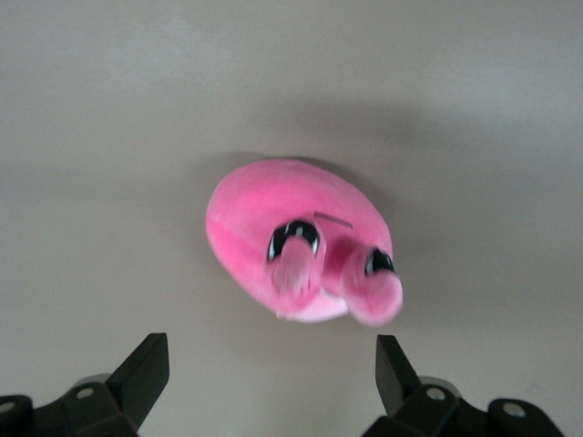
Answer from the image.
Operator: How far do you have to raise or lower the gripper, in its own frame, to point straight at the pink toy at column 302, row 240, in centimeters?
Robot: up: 3.9
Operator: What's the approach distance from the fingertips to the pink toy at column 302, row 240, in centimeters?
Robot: 11.1
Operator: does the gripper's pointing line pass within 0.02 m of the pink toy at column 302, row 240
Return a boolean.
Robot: False
